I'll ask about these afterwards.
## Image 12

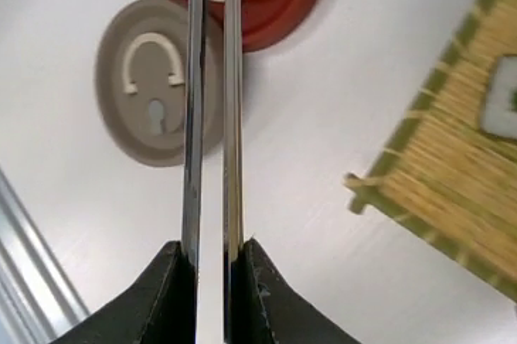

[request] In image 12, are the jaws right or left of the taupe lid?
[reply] Right.
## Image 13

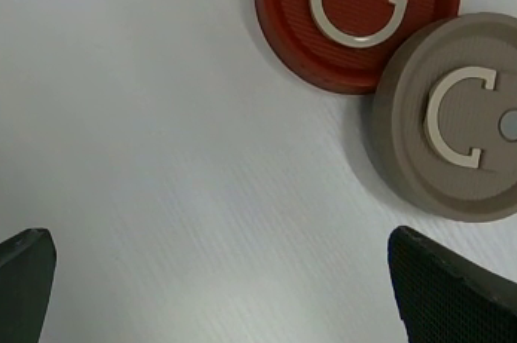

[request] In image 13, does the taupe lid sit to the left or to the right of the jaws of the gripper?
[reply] Right.
